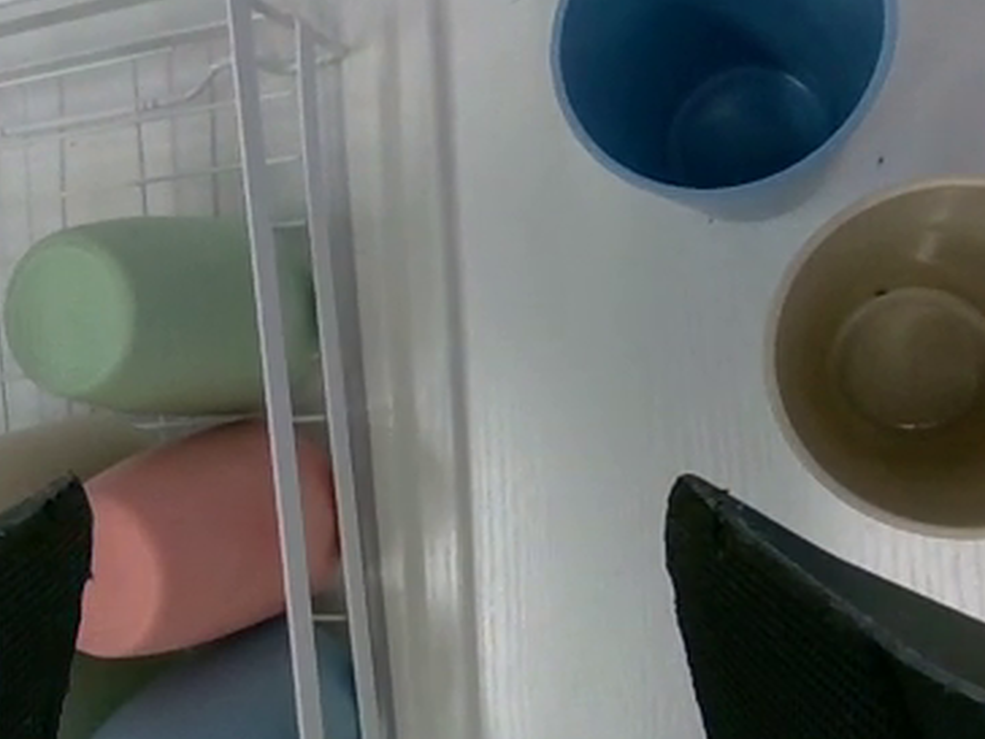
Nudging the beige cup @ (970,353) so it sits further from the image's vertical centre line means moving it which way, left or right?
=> right
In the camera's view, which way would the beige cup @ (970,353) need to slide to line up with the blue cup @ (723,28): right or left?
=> left
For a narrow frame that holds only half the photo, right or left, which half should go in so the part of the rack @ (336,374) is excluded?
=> right
